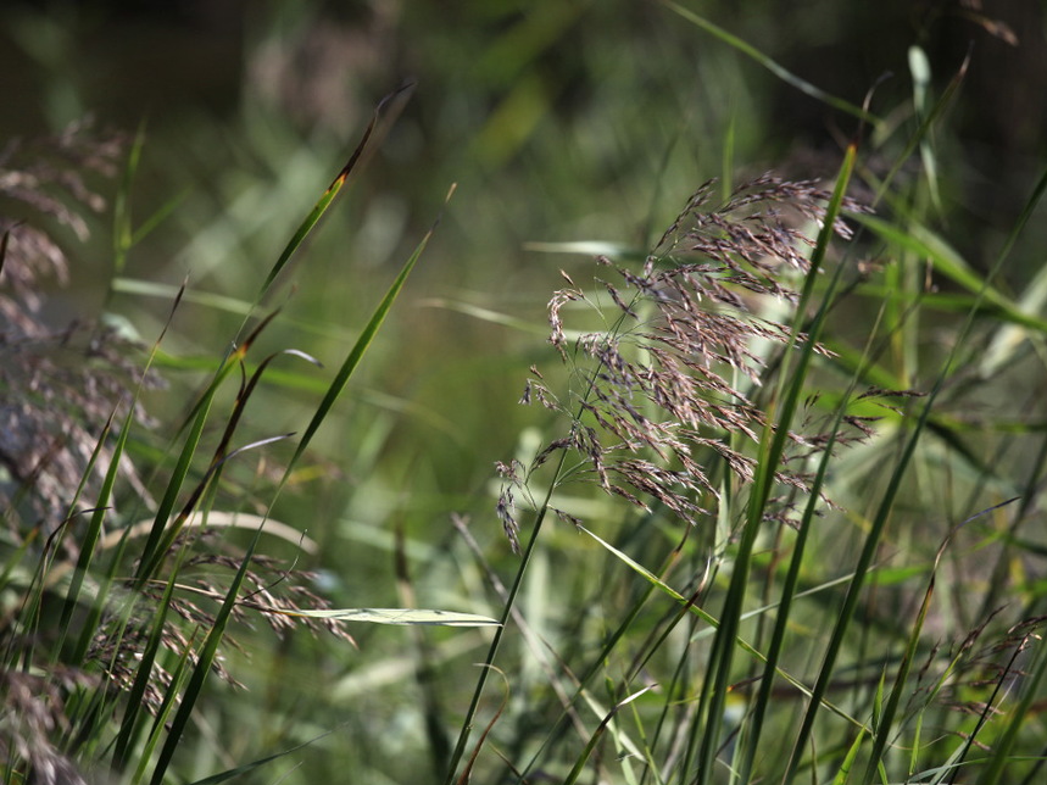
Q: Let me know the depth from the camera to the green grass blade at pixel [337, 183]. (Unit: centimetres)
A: about 85 cm
